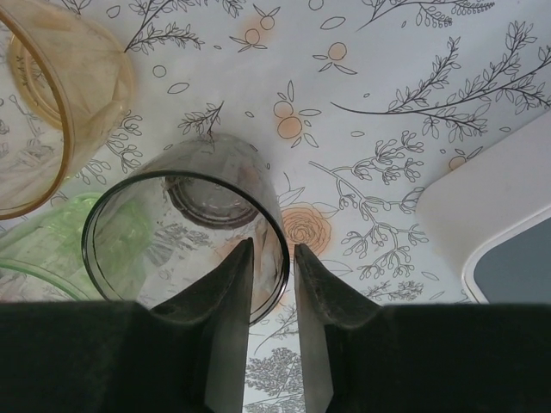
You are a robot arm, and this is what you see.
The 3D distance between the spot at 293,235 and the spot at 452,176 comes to 3.7 inches.
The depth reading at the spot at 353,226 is 8.0 inches.
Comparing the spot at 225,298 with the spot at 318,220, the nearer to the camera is the spot at 225,298.
